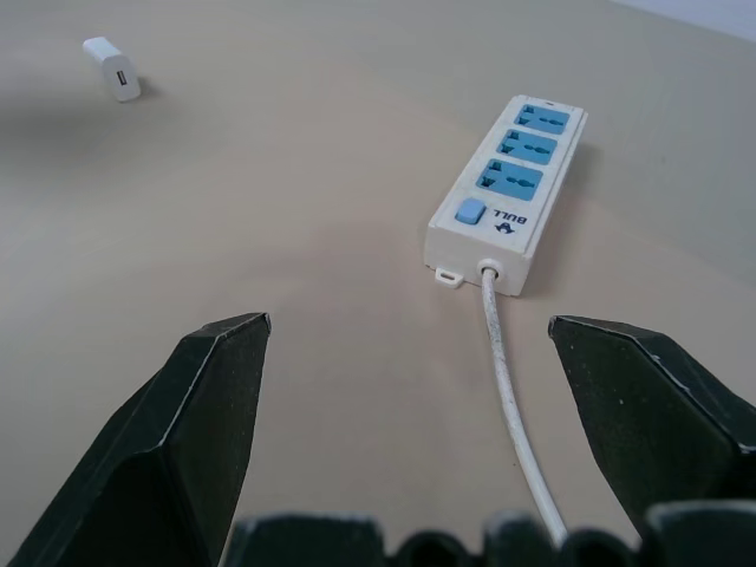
[request] how wide the charger at [113, 67] is (centimeters)?
[reply] Approx. 2.4 cm
[request] What length does the charger at [113, 67] have (centimeters)?
[reply] Approx. 6.2 cm
[request] distance camera the strip at [509, 196]
Measure in centimeters.
[reply] Approx. 26.5 cm
[request] dist the charger at [113, 67] to the strip at [509, 196] (centimeters)?
[reply] Approx. 34.4 cm
